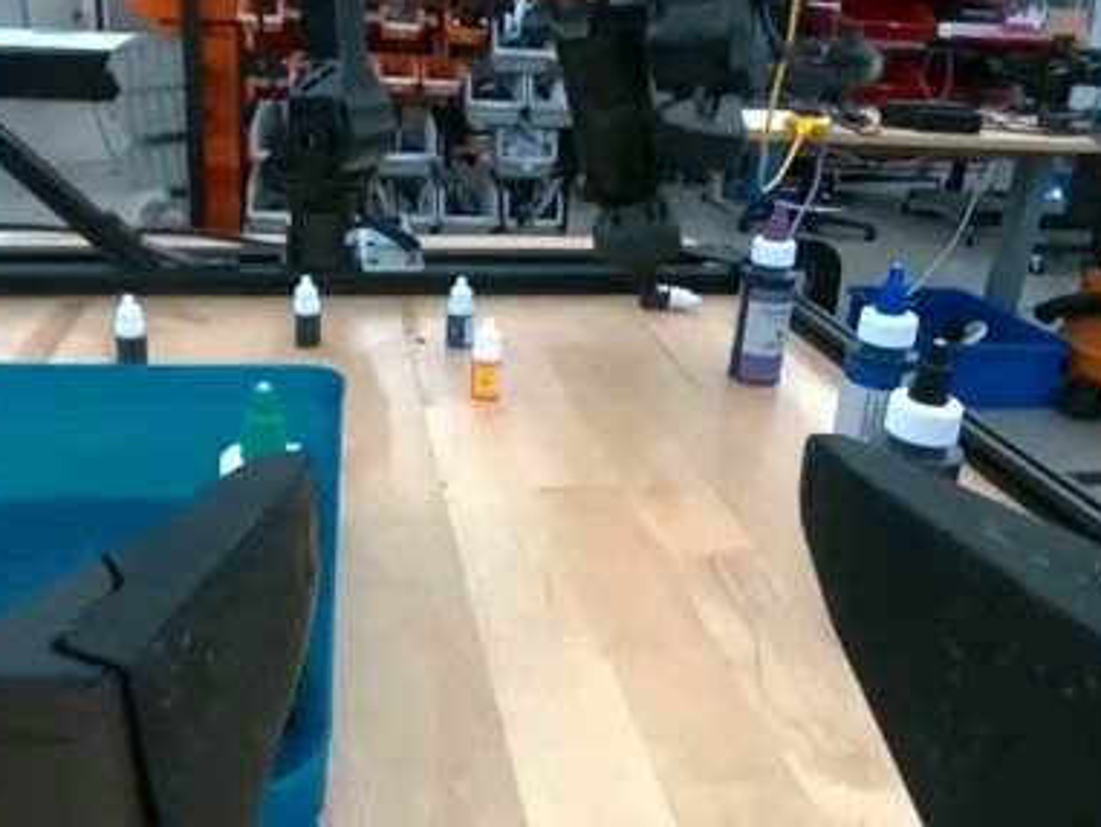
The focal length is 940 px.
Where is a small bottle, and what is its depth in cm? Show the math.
Pixel: (923, 423)
Edges: (889, 405), (961, 409)
Apparent size = √((961 - 889)² + (409 - 405)²) = 72 px
True size ≈ 2.8 cm
Depth = focal length · true size / apparent size = 940 · 2.8 / 72 = 36.6 cm
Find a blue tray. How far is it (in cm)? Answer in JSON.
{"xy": [30, 461], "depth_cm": 43.9}
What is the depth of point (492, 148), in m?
2.333
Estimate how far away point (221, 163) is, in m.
2.678
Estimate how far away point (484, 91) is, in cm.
230.2
